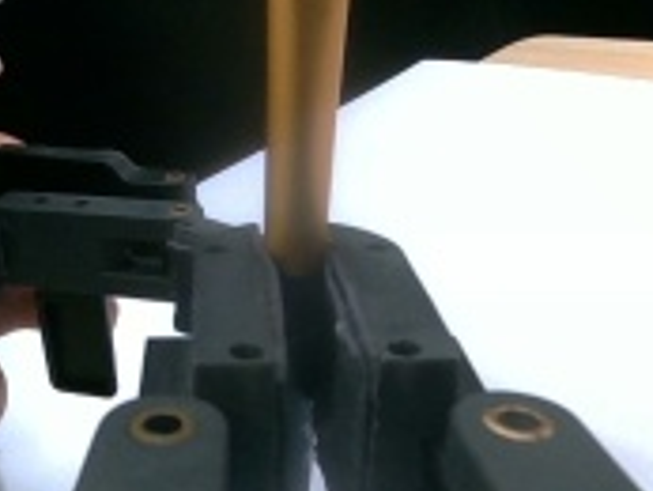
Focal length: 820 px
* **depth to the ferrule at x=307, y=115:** 7.9 centimeters
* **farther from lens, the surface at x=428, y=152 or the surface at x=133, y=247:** The surface at x=428, y=152
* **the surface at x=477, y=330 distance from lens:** 34.1 centimeters
